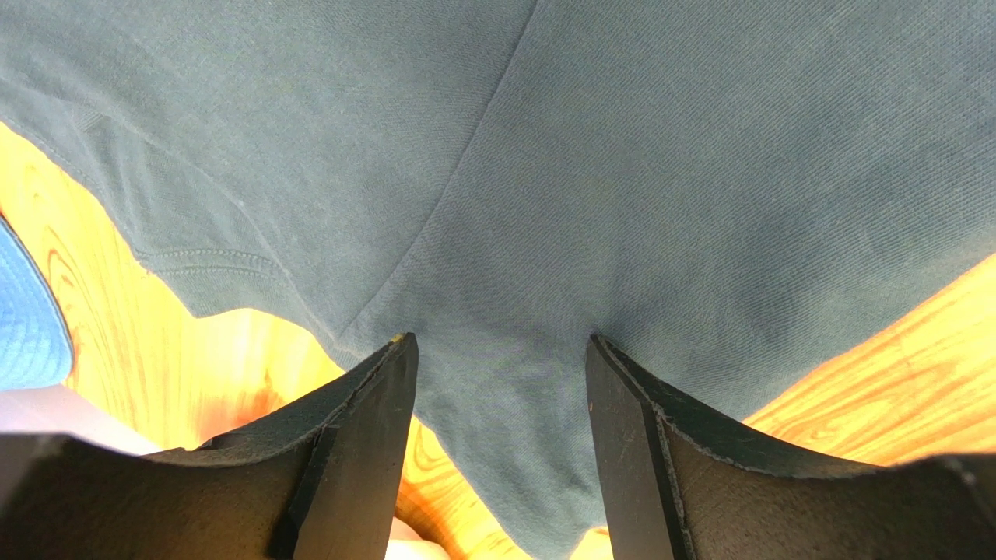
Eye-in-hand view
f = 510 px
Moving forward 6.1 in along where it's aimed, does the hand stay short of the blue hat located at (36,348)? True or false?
False.

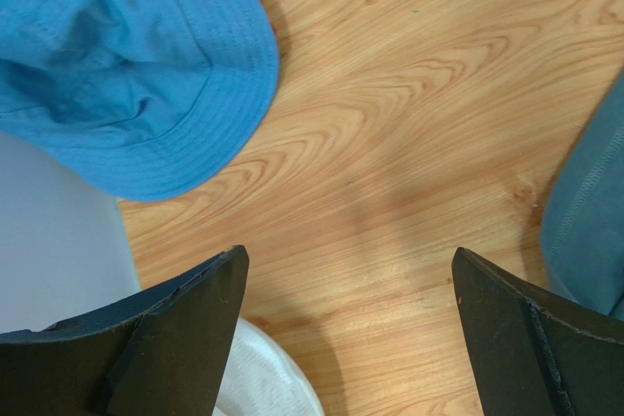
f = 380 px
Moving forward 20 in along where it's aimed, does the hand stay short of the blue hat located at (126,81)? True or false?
False.

